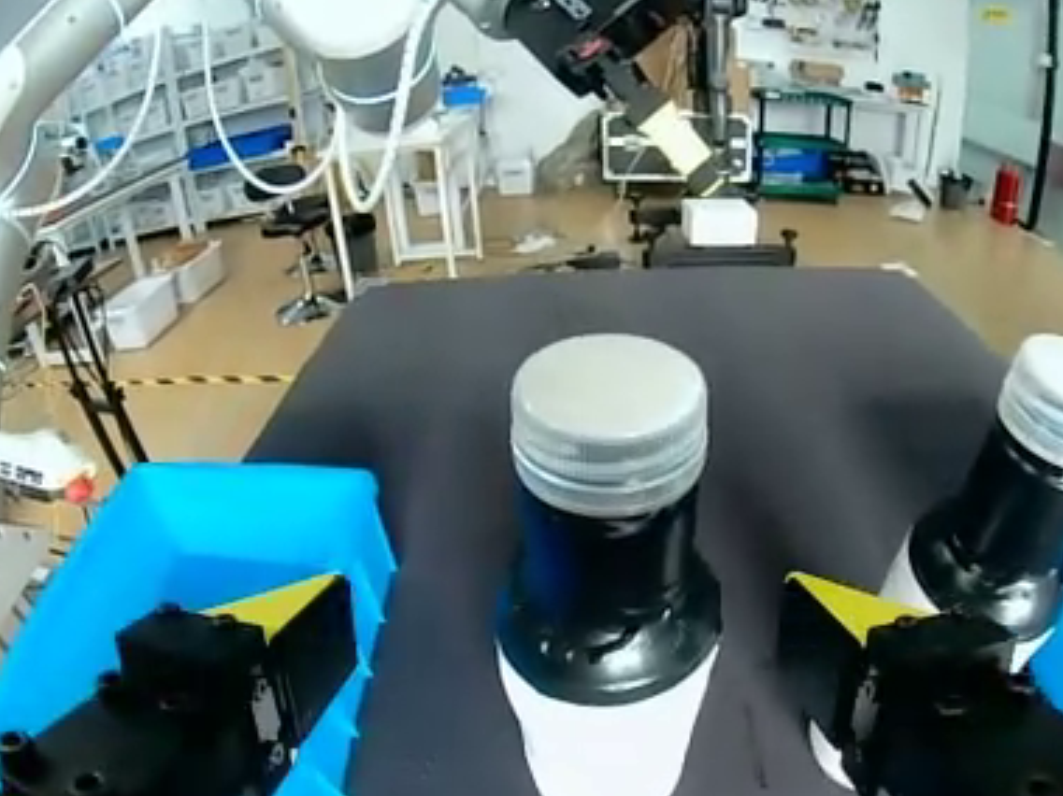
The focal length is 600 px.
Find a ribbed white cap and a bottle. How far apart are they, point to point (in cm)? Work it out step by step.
Ribbed white cap: at (610, 407), depth ~ 11.0 cm
Bottle: at (610, 612), depth ~ 12.5 cm
Difference across the image ~ 4.7 cm
Depth difference = 12.5 - 11.0 = 1.5 cm
Straight-line distance = sqrt(difference across the image**2 + depth difference**2) = sqrt(4.7**2 + 1.5**2) = 4.9 cm
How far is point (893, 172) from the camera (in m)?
3.853
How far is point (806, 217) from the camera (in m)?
3.344
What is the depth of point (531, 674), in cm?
13.5
